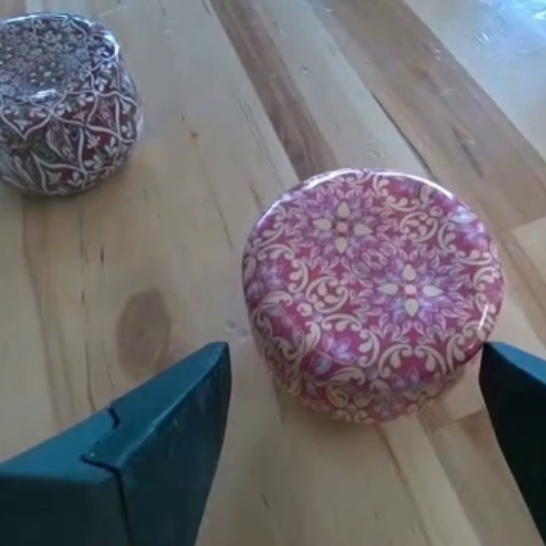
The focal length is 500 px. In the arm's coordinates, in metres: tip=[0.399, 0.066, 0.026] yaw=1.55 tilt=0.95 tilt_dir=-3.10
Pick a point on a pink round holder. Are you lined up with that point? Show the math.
Pink round holder: pixel (375, 268)
Spot straight below the gripper: (367, 360)
Error right in the image: about 0.003 m
Error up in the image: about 0.020 m
Image right, in the arm's axes = (cos(yaw), sin(yaw)) = (cos(1.55), sin(1.55)) = (0.021, 1.000)
Image up, in the arm's axes = (-sin(yaw), cos(yaw)) = (-1.000, 0.021)
Move = error right * image right + error up * image up = 0.003 * (0.021, 1.000) + 0.020 * (-1.000, 0.021) = (-0.020, 0.003) m
Target = tip + move = (0.399, 0.066) + (-0.020, 0.003) = (0.379, 0.069) m
Length of the move = sqrt((-0.020)^2 + 0.003^2) = 0.02022 m
Lined up (within 0.02 m)? 0.02022 >= 0.02, so no
